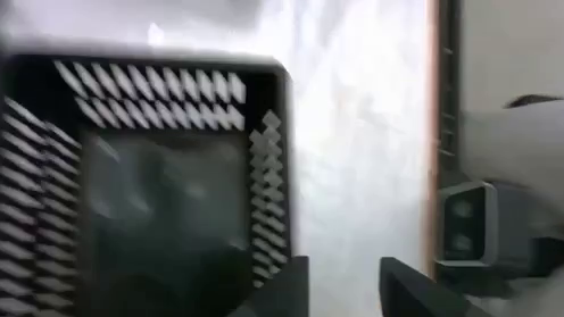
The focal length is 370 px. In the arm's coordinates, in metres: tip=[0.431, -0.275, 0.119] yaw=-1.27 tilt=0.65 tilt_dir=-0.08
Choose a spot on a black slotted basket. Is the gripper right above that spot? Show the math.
Black slotted basket: pixel (75, 97)
Spot straight below the gripper: (283, 284)
Offset right in the picture ≈ -0.108 m
Offset up in the picture ≈ 0.088 m
Picture right, in the arm's axes = (cos(yaw), sin(yaw)) = (cos(-1.27), sin(-1.27)) = (0.296, -0.955)
Picture up, in the arm's axes = (-sin(yaw), cos(yaw)) = (0.955, 0.296)
Move = offset right · picture right + offset up · picture up = -0.108 · (0.296, -0.955) + 0.088 · (0.955, 0.296) = (0.052, 0.129) m
Target = tip + move = (0.431, -0.275) + (0.052, 0.129) = (0.483, -0.146) m
Distance to move = √(0.052² + 0.129²) = 0.139 m
Lined up (within 0.02 m)? 0.139 ≥ 0.02, so no
